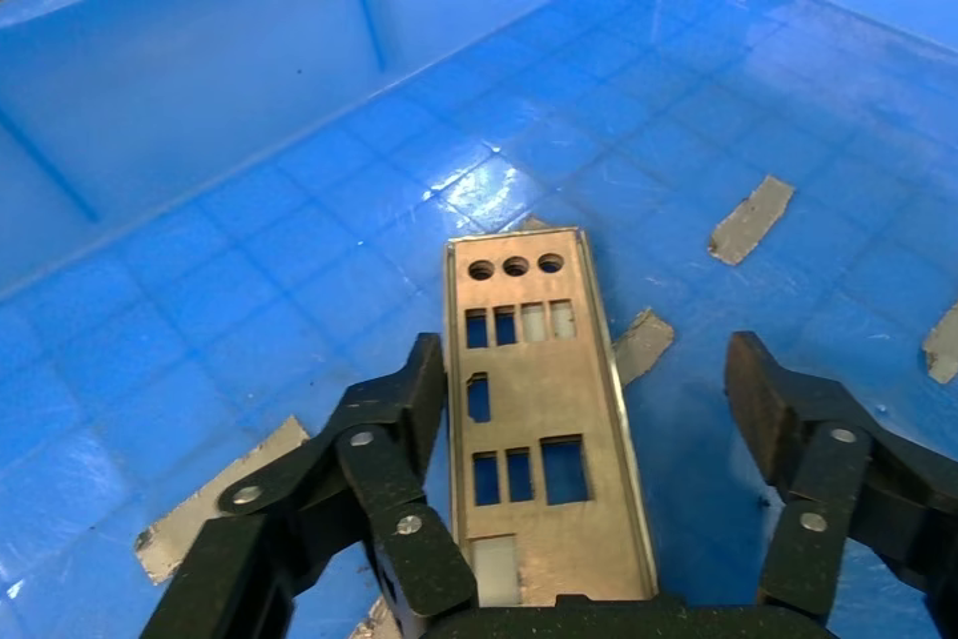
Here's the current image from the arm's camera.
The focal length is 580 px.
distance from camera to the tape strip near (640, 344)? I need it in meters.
The depth is 0.167 m.

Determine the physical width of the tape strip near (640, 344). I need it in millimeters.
Somewhere near 12 mm.

